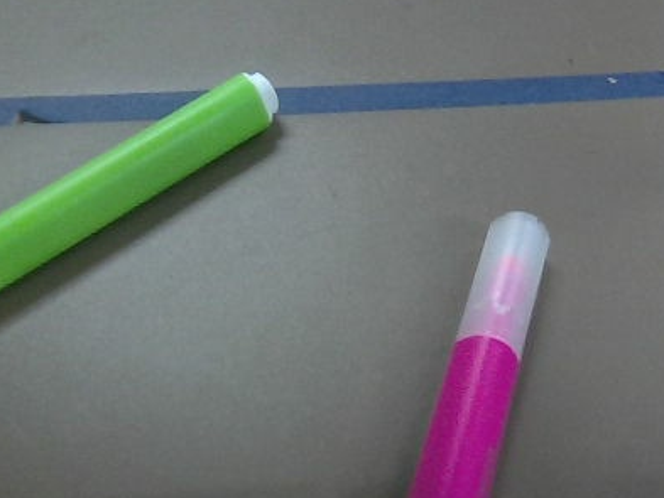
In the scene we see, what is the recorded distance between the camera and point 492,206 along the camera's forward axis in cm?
20.8

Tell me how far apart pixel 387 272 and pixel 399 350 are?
0.072 ft

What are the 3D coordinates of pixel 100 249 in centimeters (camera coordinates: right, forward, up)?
(-5.9, 20.6, 0.0)

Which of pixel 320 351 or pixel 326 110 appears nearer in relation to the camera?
pixel 320 351

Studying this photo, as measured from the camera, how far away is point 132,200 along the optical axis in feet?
0.670

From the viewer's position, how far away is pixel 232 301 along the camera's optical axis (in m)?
0.196

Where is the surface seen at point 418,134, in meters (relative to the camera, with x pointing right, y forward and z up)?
(0.024, 0.222, 0.032)

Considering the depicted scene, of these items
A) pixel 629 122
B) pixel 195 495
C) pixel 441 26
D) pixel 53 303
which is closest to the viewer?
pixel 195 495

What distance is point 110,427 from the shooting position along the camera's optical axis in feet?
0.589

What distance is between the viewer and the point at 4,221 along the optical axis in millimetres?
193

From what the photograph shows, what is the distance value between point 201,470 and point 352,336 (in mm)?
46

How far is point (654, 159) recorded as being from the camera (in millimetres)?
214

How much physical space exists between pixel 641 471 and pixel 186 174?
13.4cm

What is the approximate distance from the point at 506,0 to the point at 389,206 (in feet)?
0.288

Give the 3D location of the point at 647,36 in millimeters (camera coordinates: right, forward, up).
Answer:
(97, 239, 65)

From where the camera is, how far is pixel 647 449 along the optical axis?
0.170 m

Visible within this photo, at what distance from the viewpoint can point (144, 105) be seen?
0.232 meters

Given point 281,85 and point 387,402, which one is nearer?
point 387,402

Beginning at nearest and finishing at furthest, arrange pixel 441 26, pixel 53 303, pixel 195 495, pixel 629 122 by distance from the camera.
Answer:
1. pixel 195 495
2. pixel 53 303
3. pixel 629 122
4. pixel 441 26

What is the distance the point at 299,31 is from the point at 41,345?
0.120 m

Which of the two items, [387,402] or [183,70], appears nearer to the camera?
[387,402]

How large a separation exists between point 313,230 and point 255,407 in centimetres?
5.0

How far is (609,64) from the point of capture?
9.19 inches
